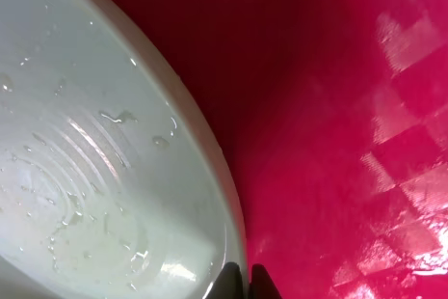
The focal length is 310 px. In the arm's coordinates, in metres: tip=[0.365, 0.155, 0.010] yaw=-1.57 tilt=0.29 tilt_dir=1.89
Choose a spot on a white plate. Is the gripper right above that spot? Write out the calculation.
White plate: pixel (102, 237)
Where the gripper would land: (257, 238)
Error right in the image ≈ -0.060 m
Error up in the image ≈ -0.009 m
Image right, in the arm's axes = (cos(yaw), sin(yaw)) = (cos(-1.57), sin(-1.57)) = (0.001, -1.000)
Image up, in the arm's axes = (-sin(yaw), cos(yaw)) = (1.000, 0.001)
Move = error right × image right + error up × image up = -0.060 × (0.001, -1.000) + (-0.009) × (1.000, 0.001) = (-0.009, 0.060) m
Target = tip + move = (0.365, 0.155) + (-0.009, 0.060) = (0.356, 0.215) m
Distance to move = √((-0.009)² + 0.060²) = 0.061 m
Lined up (within 0.02 m)? 0.061 ≥ 0.02, so no
